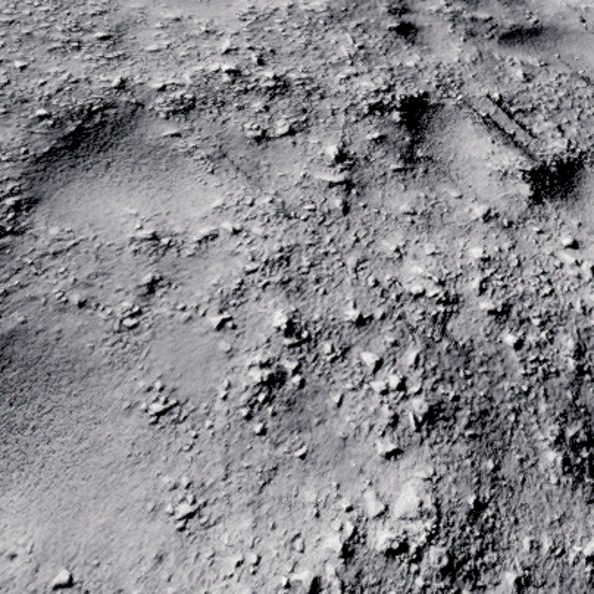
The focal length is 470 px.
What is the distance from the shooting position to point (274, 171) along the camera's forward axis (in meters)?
2.67

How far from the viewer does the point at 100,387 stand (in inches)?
69.0

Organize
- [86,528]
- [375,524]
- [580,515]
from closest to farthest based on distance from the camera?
[86,528] → [375,524] → [580,515]

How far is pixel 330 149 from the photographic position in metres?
2.90

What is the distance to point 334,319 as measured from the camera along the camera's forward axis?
215 cm

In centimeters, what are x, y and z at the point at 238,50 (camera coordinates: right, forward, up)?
(-43, 339, 182)

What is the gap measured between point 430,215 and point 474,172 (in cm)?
61

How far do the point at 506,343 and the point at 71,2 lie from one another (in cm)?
370

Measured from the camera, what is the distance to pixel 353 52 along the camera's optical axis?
3727 mm

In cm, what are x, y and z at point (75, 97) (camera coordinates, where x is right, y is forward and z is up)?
(-131, 270, 118)

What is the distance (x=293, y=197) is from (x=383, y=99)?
53.7 inches

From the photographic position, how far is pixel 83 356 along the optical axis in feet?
5.92

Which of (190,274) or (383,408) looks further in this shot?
(190,274)

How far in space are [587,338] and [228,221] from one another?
6.21 ft

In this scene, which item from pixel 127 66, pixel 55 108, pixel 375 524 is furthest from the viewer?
pixel 127 66

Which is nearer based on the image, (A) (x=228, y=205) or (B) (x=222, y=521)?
(B) (x=222, y=521)

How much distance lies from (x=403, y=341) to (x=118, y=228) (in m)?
1.43

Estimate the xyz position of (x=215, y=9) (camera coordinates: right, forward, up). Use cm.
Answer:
(-66, 369, 232)

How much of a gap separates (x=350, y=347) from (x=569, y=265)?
150 cm

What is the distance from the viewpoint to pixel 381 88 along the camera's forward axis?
347cm

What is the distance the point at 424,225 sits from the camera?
2.66m

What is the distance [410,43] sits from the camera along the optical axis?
4.03 metres
